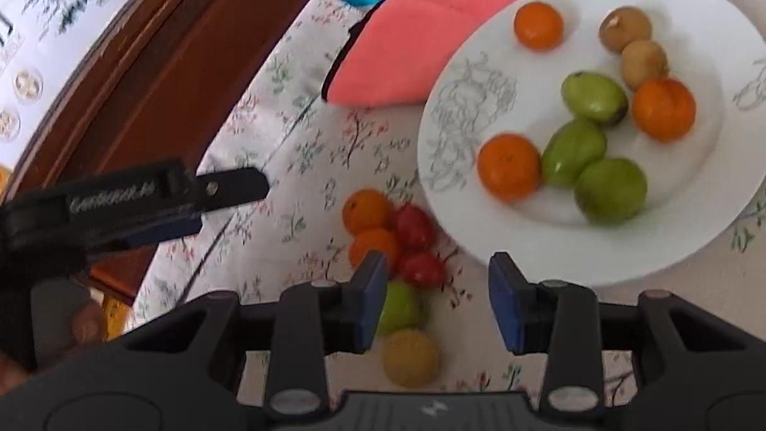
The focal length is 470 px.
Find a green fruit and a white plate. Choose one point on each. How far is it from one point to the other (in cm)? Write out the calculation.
Green fruit: pixel (574, 147), depth ≈ 21.4 cm
White plate: pixel (494, 87), depth ≈ 29.1 cm
Offset in the image plane ≈ 4.7 cm
Depth offset = 29.1 − 21.4 = 7.7 cm
Straight-line distance = √(offset in the image plane² + depth offset²) = √(4.7² + 7.7²) = 9.0 cm
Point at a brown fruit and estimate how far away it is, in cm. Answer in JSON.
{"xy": [628, 24], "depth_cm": 23.5}
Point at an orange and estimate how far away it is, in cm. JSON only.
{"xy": [663, 107], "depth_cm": 19.8}
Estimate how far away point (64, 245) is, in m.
0.14
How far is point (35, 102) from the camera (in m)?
0.32
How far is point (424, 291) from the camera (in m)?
0.24
